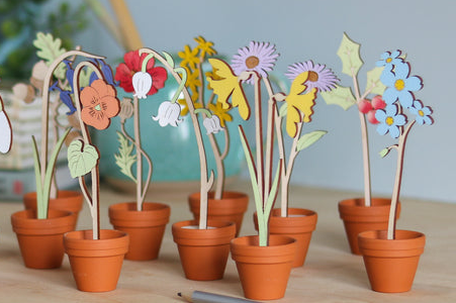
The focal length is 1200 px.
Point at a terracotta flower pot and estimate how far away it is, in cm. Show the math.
Position in the image: (264, 265)
Endpoints: (257, 235), (266, 299)
Size in pixels = √((266 − 257)² + (299 − 235)²) = 65 px
Real size ≈ 3.1 cm
Depth = focal length × real size ÷ size in pixels = 1200 × 3.1 ÷ 65 = 57.2 cm
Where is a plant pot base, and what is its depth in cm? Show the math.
Position in the image: (391, 259)
Endpoints: (381, 291), (400, 229)
Size in pixels = √((400 − 381)² + (291 − 229)²) = 65 px
Real size ≈ 3.2 cm
Depth = focal length × real size ÷ size in pixels = 1200 × 3.2 ÷ 65 = 59.1 cm
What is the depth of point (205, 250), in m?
0.630
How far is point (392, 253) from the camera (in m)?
0.592
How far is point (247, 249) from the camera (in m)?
0.584
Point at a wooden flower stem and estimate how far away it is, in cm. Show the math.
Position in the image: (397, 181)
Endpoints: (389, 238), (408, 122)
Size in pixels = √((408 − 389)² + (238 − 122)²) = 118 px
Real size ≈ 6.0 cm
Depth = focal length × real size ÷ size in pixels = 1200 × 6.0 ÷ 118 = 61.0 cm
